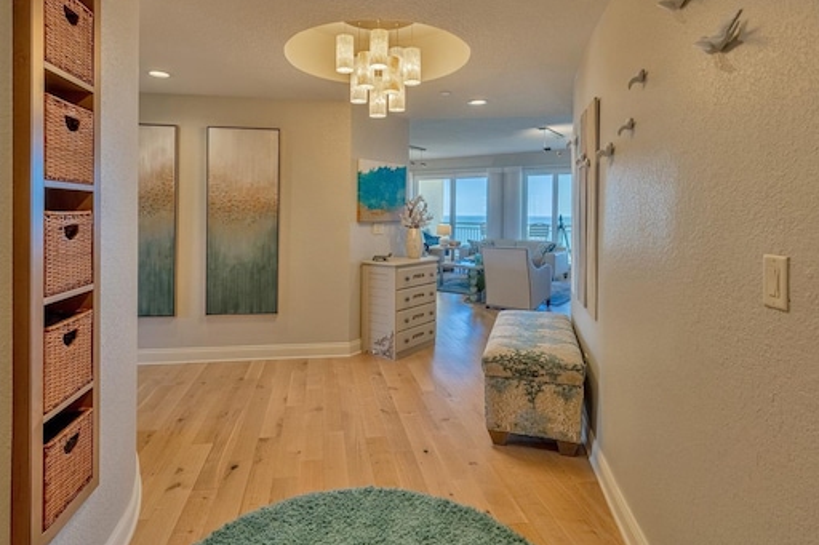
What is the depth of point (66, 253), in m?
1.320
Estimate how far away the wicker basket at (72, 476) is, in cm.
132.2
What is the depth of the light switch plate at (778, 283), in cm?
98.2
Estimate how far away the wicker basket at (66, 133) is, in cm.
131.3
